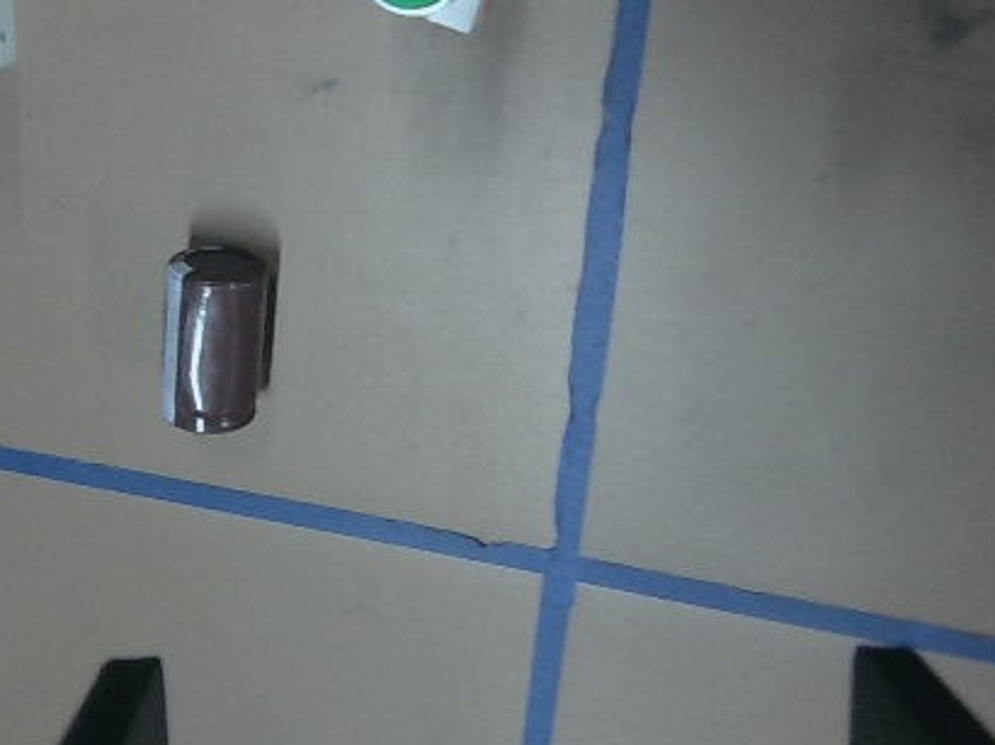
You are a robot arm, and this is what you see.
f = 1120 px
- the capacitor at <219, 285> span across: 3.0 centimetres
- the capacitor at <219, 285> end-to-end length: 5.6 centimetres
